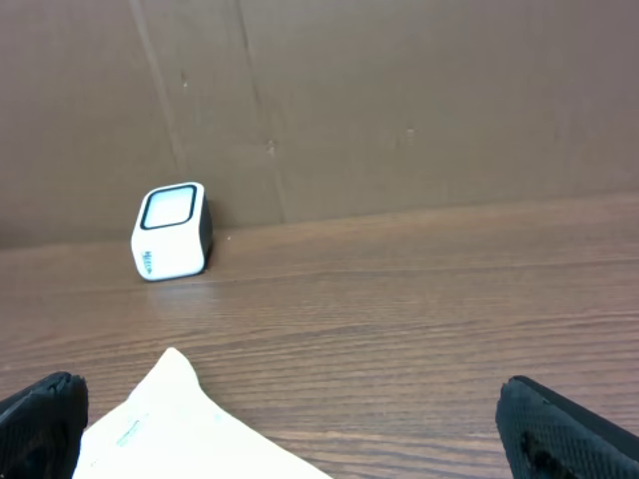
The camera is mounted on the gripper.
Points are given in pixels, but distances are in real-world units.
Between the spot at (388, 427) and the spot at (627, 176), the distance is 0.49m.
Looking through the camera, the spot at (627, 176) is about 0.58m away.
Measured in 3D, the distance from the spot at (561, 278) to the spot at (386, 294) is 0.17m.
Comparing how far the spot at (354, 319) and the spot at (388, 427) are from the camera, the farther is the spot at (354, 319).
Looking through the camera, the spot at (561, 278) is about 0.43m away.
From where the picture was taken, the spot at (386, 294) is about 0.45m away.
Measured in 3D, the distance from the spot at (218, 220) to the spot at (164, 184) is 0.10m.
